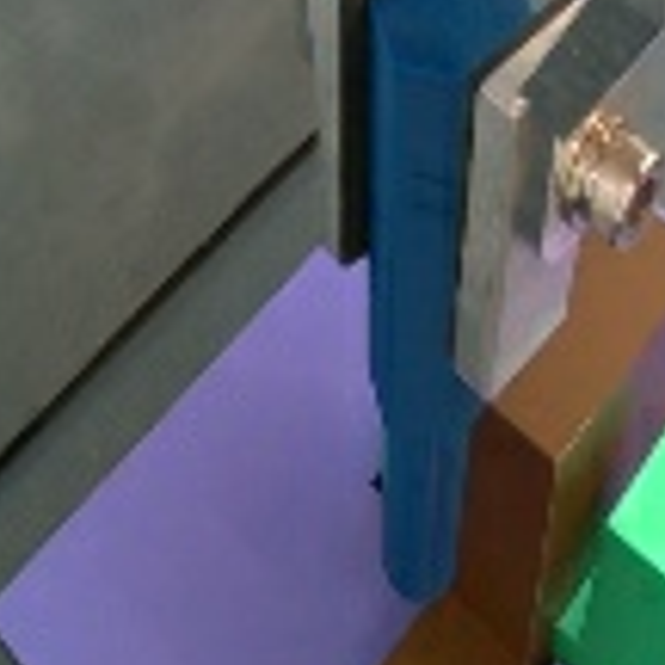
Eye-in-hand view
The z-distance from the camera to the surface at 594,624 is 236mm.
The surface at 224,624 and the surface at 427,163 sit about 161mm from each other.
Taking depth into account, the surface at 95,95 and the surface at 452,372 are 269mm apart.
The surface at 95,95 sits 393mm from the camera.
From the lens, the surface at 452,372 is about 161mm away.
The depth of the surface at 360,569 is 276mm.
